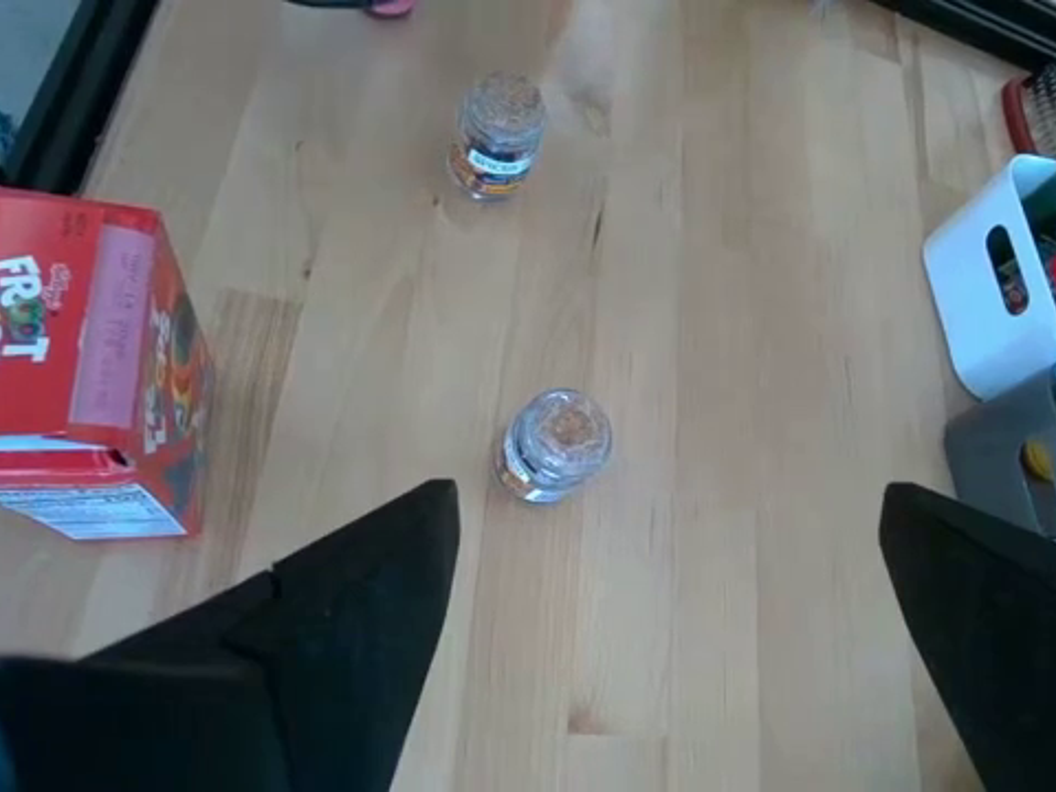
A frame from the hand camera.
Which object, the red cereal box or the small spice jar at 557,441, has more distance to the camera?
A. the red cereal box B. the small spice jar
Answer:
B
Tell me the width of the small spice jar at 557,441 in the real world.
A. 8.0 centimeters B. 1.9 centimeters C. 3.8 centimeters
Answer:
C
